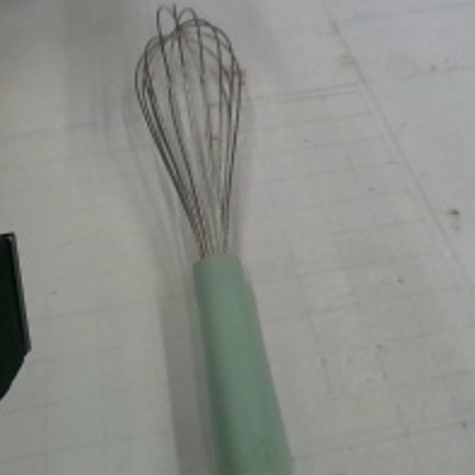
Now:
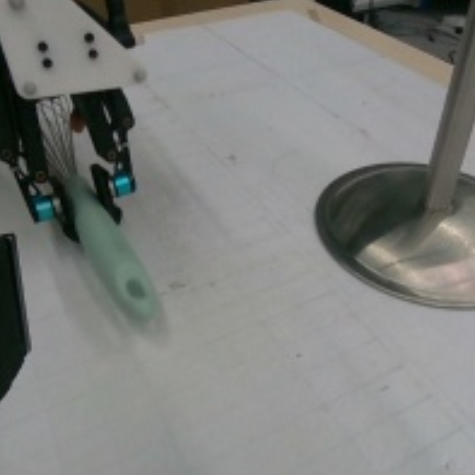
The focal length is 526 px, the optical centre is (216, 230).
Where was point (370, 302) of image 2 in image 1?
out of view
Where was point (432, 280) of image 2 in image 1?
out of view
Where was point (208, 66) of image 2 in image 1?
[432, 3]
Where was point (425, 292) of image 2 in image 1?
out of view
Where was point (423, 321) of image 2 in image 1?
out of view
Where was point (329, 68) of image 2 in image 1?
out of view
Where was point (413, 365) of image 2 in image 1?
out of view
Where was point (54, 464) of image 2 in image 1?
out of view
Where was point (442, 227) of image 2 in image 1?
out of view
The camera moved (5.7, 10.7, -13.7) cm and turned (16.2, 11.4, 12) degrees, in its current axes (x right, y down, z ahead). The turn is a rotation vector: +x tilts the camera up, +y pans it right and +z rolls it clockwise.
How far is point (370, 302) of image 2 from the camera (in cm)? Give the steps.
Match in image 1: out of view, so can't triangulate
Depth by eye ≈ 29.6 cm
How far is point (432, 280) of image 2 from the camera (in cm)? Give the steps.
Match in image 1: out of view, so can't triangulate
Depth by eye ≈ 30.2 cm
